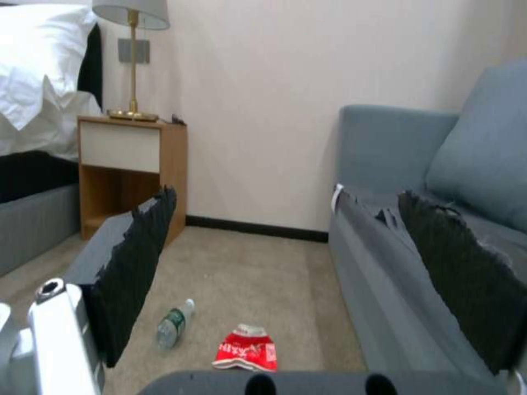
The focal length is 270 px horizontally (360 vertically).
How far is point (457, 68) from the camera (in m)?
1.352
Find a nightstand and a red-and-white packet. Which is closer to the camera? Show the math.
Nightstand: pixel (129, 158), depth ≈ 120.4 cm
Red-and-white packet: pixel (247, 349), depth ≈ 73.0 cm
Depths: 73.0 < 120.4
Answer: red-and-white packet
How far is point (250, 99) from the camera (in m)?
1.467
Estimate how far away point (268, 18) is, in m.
1.406
